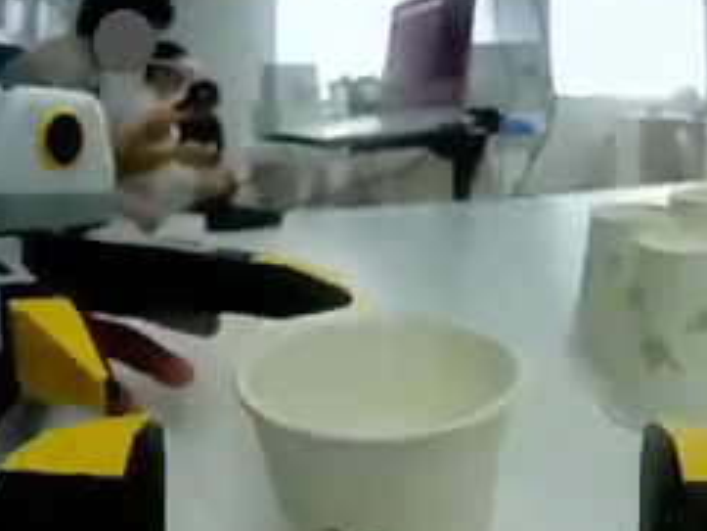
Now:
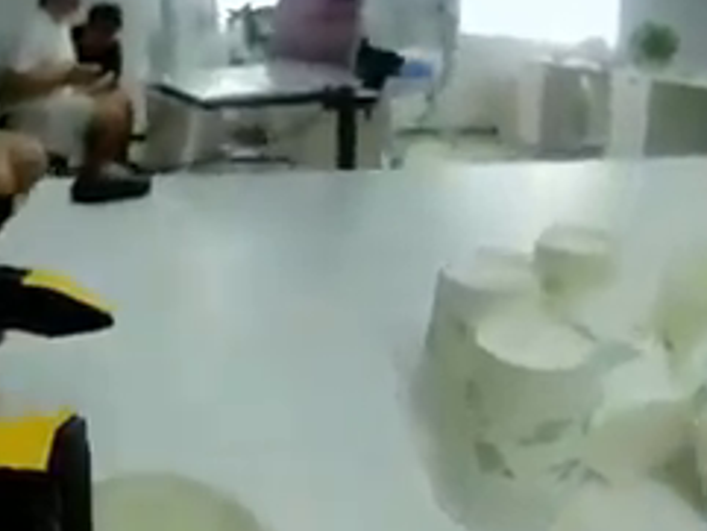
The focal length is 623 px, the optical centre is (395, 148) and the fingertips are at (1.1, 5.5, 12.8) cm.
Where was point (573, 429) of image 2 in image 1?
out of view
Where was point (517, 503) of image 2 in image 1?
[685, 393]
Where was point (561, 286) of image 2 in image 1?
[694, 224]
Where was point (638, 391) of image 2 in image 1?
out of view
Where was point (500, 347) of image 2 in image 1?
[656, 243]
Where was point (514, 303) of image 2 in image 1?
[659, 228]
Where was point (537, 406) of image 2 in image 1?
[696, 295]
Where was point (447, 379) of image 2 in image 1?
[607, 306]
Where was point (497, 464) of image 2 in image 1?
[663, 358]
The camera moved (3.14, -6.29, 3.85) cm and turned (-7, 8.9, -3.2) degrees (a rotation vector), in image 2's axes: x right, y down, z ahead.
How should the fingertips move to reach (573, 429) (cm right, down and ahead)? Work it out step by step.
In image 1: out of view, so can't triangulate
Depth by eye ≈ 22.3 cm
Right of the camera ≈ 7.1 cm
Down from the camera ≈ 11.2 cm
Offset = (right, down, depth) - fingertips = (7.1, 11.2, 22.3) - (1.1, 5.5, 12.8) = (6.0, 5.7, 9.5) cm
Would the fingertips close on that exact spot? no
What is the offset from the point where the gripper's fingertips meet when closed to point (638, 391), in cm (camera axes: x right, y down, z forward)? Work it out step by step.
In image 1: out of view, so can't triangulate
Depth by eye ≈ 25.1 cm
Right of the camera ≈ 11.0 cm
Down from the camera ≈ 11.0 cm
Offset = (right, down, depth) - fingertips = (11.0, 11.0, 25.1) - (1.1, 5.5, 12.8) = (9.9, 5.5, 12.3) cm
Would the fingertips close on that exact spot? no
